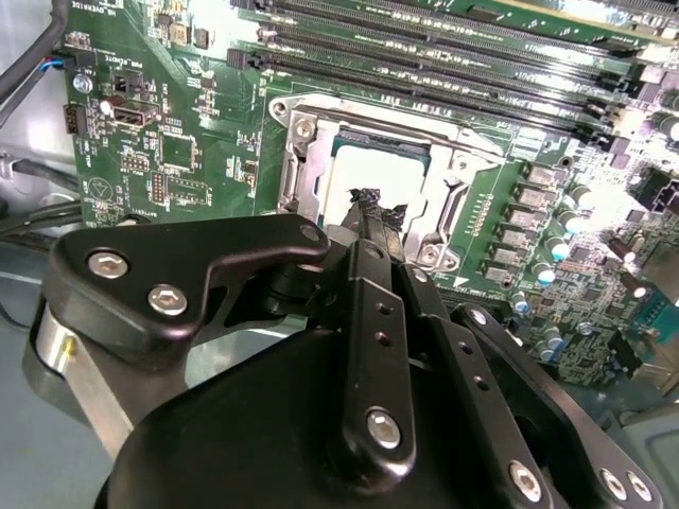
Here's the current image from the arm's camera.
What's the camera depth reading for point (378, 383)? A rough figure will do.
7 centimetres.
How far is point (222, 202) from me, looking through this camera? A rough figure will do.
21 centimetres.
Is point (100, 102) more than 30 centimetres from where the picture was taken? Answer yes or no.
No.
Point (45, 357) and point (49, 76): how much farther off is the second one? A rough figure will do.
12 centimetres.
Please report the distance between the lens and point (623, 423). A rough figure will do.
19 centimetres.
